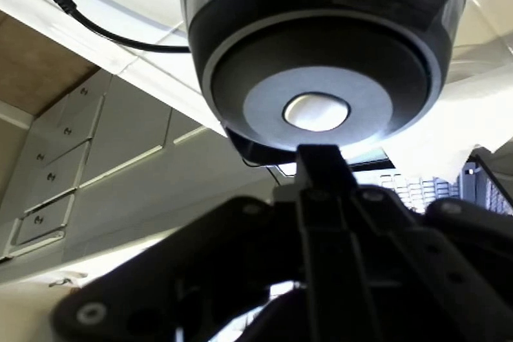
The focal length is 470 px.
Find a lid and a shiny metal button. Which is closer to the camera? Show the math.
Lid: pixel (320, 74), depth ≈ 18.3 cm
Shiny metal button: pixel (315, 112), depth ≈ 20.5 cm
Depths: 18.3 < 20.5
Answer: lid
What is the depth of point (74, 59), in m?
2.09
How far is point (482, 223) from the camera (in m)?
0.11
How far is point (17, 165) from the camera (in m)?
2.35
